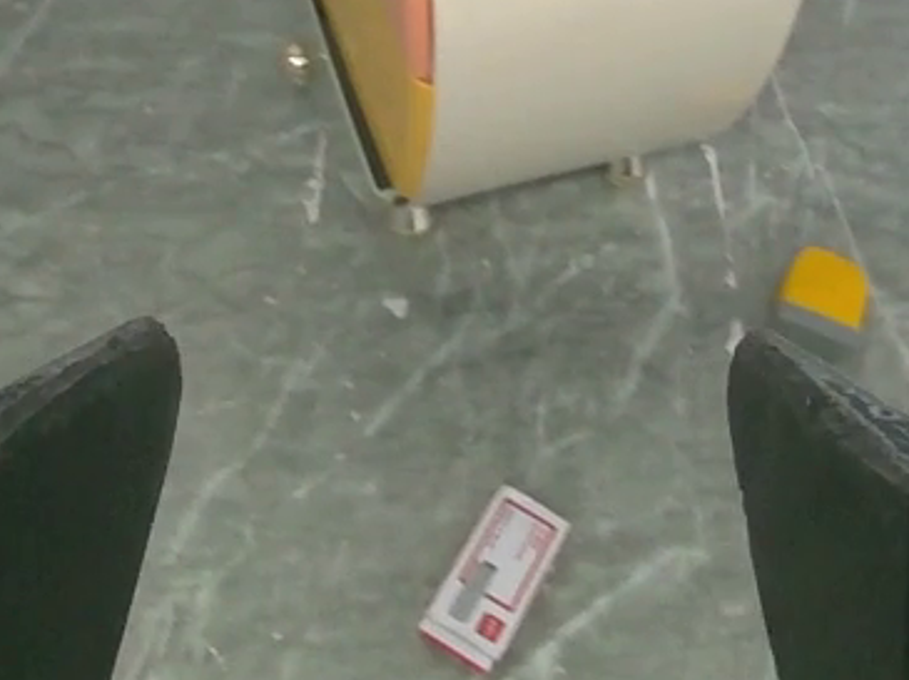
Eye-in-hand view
true width of the red-and-white box	1.4in
the red-and-white box maximum length	3.0in
the red-and-white box depth from viewpoint	18.9in
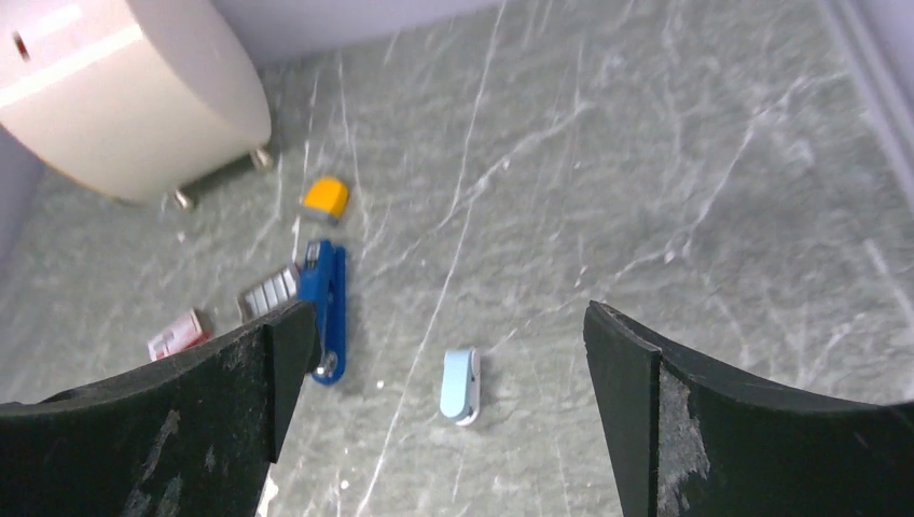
the stapler at (461, 360) maximum length	2.5in
the stapler at (461, 360) depth from viewpoint	16.3in
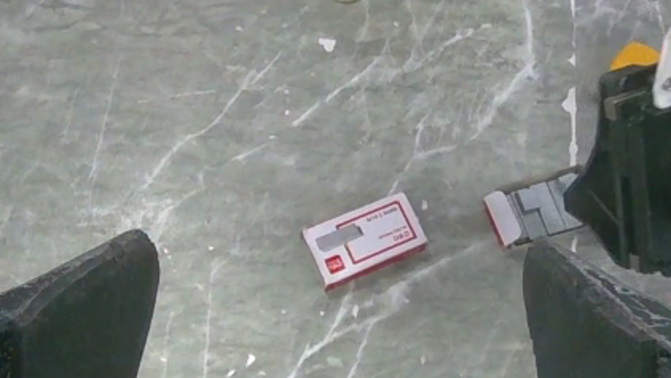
the red-and-white box depth from viewpoint	16.5in
